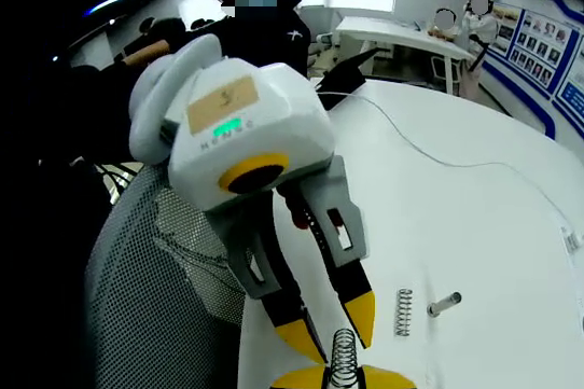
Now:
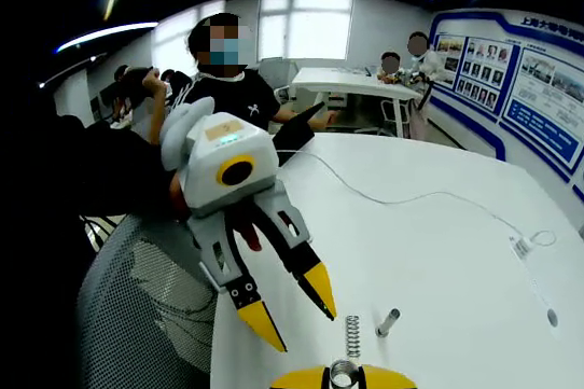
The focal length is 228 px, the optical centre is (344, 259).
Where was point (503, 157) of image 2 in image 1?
[553, 136]
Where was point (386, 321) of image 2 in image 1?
[442, 302]
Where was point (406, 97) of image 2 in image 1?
[458, 57]
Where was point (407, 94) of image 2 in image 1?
[460, 54]
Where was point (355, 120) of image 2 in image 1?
[401, 72]
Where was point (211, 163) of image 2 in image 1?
moved
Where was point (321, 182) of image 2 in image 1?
[375, 132]
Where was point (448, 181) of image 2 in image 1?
[507, 152]
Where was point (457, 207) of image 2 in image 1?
[515, 183]
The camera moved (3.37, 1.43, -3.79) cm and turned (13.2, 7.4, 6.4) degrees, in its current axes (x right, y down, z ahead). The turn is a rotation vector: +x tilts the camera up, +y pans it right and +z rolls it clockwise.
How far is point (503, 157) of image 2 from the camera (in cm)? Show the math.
In image 1: (553, 136)
Lens distortion: too large to triangulate
Estimated depth ≈ 200.5 cm
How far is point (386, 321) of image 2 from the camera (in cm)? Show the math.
In image 1: (442, 302)
Lens distortion: too large to triangulate
Estimated depth ≈ 24.9 cm
